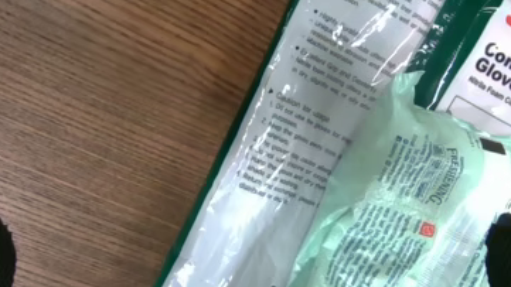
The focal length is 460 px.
Q: Estimate depth: the pale green sachet at (429, 177).
A: 14.9 cm
Q: sideways move needed to align with the pale green sachet at (429, 177)?
A: 5.8 cm right
